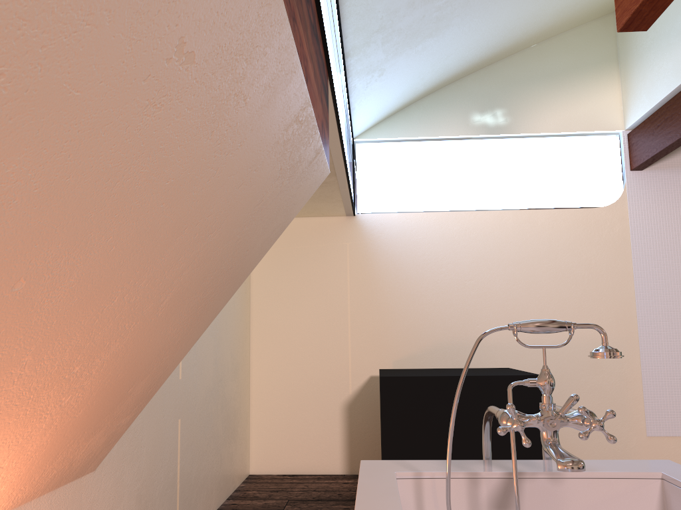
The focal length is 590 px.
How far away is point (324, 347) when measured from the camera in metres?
4.38

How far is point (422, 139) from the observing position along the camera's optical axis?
15.0 feet

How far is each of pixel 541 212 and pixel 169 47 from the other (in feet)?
13.1

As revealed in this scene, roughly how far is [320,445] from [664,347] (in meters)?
2.58

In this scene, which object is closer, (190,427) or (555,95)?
(190,427)

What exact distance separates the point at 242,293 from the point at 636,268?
2.87m

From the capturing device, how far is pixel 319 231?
14.7ft

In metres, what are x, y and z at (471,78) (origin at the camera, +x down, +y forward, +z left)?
(-1.57, 4.62, -1.02)

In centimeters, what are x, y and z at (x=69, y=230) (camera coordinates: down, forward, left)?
(-7, 90, 41)

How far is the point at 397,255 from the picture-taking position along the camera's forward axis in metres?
4.43

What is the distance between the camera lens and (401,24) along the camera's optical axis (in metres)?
3.32

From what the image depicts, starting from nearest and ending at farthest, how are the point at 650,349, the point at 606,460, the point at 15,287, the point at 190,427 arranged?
the point at 15,287 < the point at 606,460 < the point at 190,427 < the point at 650,349

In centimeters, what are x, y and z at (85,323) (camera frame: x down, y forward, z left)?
(9, 116, 50)

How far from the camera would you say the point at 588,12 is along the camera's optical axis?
4.45m

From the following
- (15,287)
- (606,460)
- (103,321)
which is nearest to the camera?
(15,287)

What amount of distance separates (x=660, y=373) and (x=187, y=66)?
428cm

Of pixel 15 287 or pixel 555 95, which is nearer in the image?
pixel 15 287

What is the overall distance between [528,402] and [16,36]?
9.98 ft

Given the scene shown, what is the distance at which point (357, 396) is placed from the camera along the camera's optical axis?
4334 millimetres

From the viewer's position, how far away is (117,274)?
114 cm

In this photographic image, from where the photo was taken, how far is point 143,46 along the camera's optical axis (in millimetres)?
779

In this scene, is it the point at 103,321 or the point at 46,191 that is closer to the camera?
the point at 46,191

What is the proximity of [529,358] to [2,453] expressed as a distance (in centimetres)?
369
